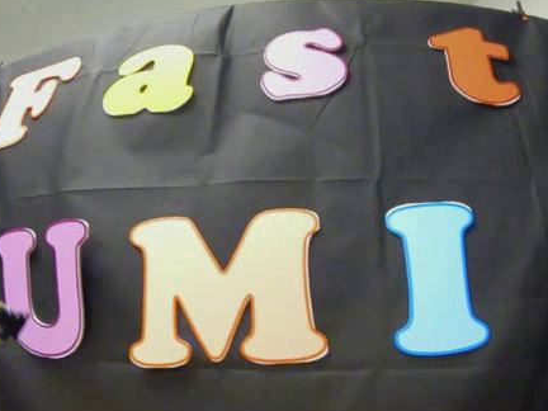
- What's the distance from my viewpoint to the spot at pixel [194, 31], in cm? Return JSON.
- {"answer_cm": 105.9}
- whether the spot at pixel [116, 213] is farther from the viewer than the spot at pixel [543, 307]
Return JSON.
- {"answer": true}
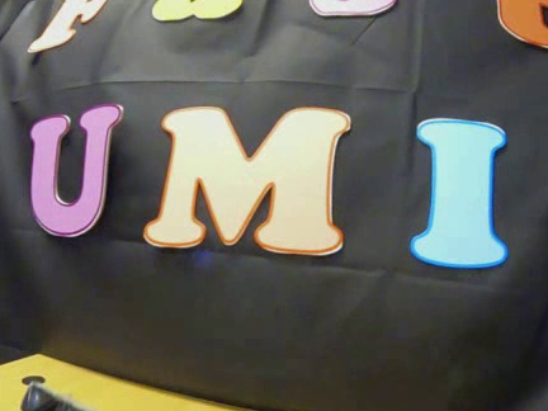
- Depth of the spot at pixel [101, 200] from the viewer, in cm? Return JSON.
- {"answer_cm": 80.8}
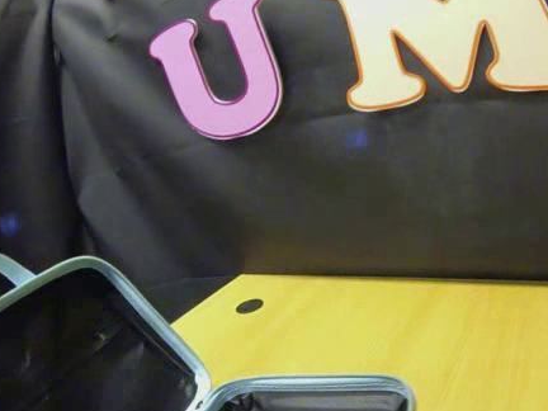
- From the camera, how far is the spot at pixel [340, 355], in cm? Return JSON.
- {"answer_cm": 51.6}
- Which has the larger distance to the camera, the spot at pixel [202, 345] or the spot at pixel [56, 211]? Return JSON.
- {"answer": "spot at pixel [56, 211]"}
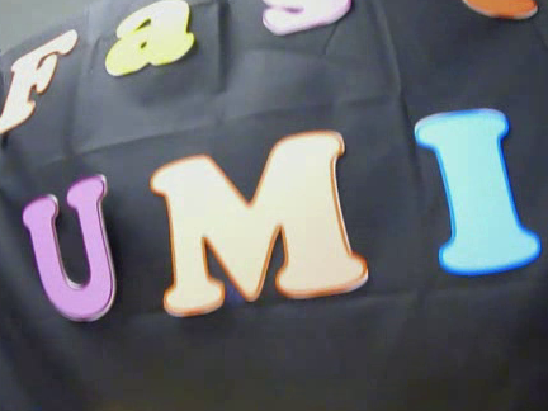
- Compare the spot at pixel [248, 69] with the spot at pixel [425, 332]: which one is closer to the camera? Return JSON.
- {"answer": "spot at pixel [425, 332]"}
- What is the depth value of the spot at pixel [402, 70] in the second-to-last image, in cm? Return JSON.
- {"answer_cm": 60.1}
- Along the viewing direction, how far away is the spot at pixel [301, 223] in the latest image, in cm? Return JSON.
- {"answer_cm": 72.1}
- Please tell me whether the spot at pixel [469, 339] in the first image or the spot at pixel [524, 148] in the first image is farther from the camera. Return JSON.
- {"answer": "spot at pixel [524, 148] in the first image"}
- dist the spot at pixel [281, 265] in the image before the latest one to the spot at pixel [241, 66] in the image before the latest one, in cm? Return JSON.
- {"answer_cm": 45.9}
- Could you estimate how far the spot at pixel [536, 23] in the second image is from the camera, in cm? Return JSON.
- {"answer_cm": 75.6}
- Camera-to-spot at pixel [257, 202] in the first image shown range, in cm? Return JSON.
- {"answer_cm": 81.1}
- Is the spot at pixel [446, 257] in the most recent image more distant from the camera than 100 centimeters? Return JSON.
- {"answer": false}
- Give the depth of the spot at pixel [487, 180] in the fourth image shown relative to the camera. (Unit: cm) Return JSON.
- {"answer_cm": 66.1}
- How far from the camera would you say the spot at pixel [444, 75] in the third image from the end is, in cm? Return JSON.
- {"answer_cm": 77.3}
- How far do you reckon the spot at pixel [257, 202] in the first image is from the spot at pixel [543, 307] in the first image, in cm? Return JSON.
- {"answer_cm": 61.8}
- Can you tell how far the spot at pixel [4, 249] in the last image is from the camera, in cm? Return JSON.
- {"answer_cm": 89.1}
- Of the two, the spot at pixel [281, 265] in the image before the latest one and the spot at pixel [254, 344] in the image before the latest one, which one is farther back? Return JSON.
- {"answer": "spot at pixel [281, 265] in the image before the latest one"}
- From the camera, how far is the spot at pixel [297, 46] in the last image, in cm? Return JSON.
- {"answer_cm": 83.2}
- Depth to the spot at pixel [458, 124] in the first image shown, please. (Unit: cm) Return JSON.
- {"answer_cm": 83.1}
